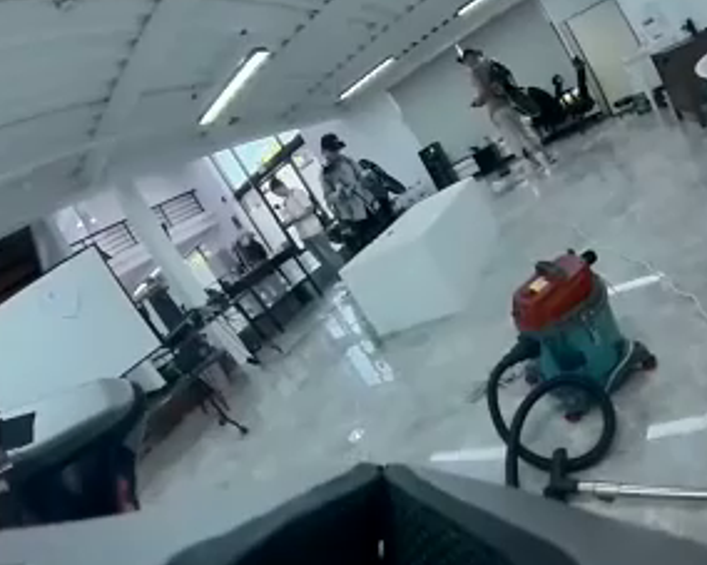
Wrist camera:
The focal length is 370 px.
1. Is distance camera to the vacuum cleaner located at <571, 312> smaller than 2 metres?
yes
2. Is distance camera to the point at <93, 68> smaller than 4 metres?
yes
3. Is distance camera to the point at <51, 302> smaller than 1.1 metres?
no
